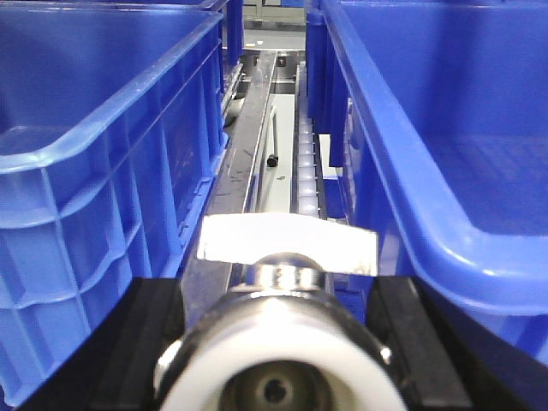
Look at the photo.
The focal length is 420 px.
Is there a roller track in view? (yes/no) Answer: yes
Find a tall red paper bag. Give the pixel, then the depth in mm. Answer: not in frame
